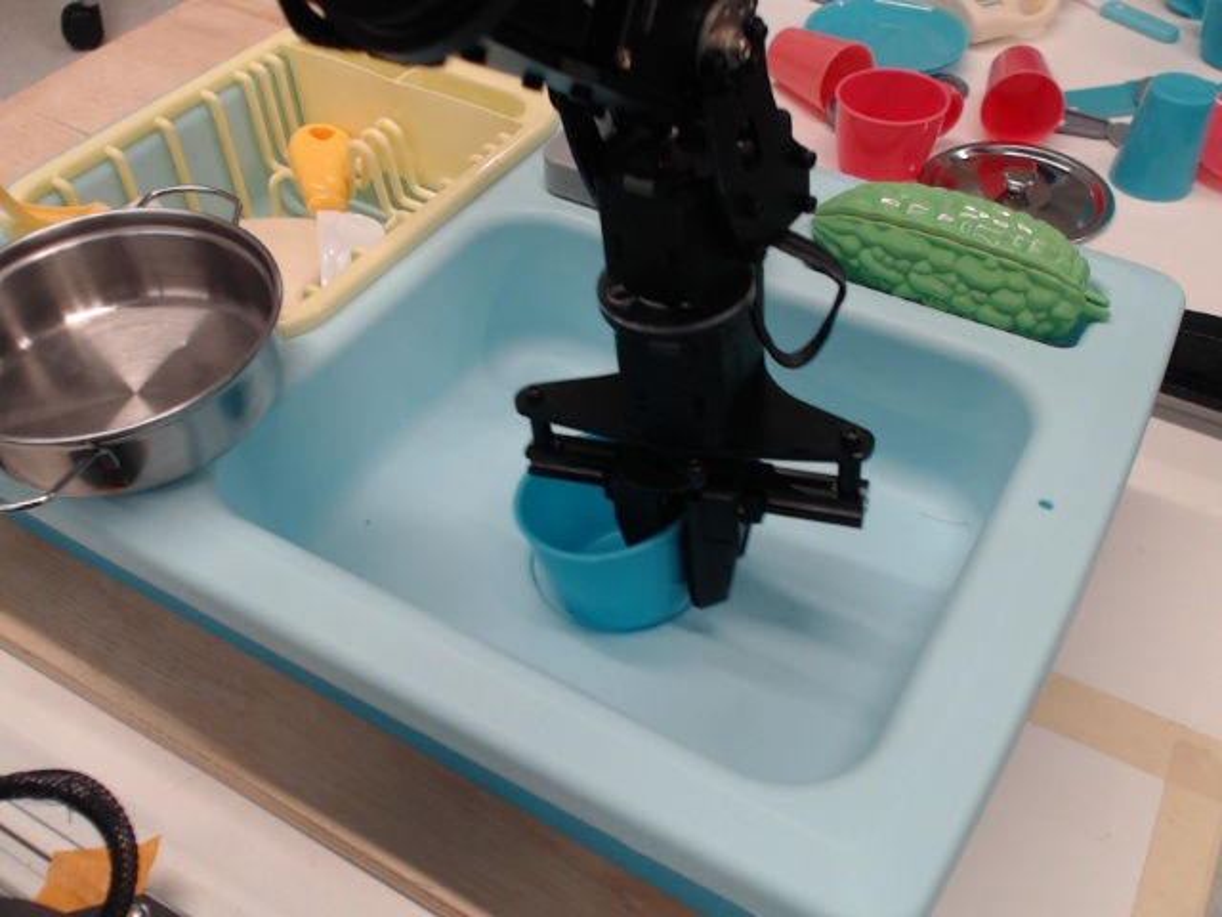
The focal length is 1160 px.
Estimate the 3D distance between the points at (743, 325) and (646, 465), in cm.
5.2
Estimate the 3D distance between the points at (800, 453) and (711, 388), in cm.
3.1
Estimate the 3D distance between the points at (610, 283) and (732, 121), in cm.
6.0
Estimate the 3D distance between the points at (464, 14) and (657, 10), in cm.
5.2
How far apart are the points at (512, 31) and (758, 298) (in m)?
0.142
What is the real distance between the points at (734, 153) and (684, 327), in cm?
4.5
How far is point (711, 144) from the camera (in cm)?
24.8
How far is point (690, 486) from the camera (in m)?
0.335
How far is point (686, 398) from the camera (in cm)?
30.5
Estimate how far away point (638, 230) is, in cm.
27.6
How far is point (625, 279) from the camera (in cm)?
28.9
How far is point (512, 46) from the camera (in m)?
0.201
